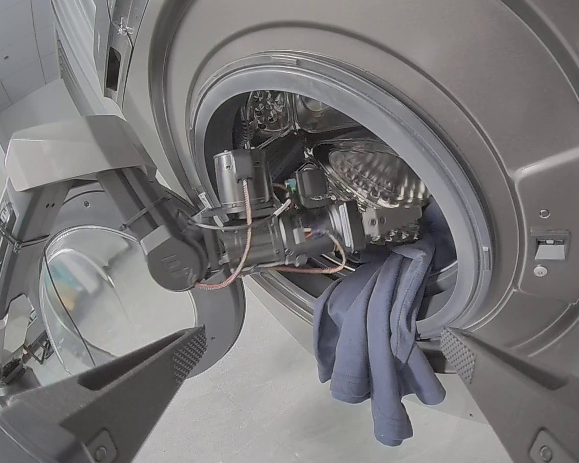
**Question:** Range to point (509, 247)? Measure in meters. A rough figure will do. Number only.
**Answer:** 0.11

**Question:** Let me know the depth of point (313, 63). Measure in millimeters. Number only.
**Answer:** 114

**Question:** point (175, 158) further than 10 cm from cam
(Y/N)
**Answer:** Y

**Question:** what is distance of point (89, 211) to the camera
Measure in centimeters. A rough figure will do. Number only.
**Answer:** 33

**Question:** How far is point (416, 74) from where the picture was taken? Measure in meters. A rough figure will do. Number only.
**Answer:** 0.09

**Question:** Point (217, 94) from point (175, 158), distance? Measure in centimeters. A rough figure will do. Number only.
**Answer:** 19

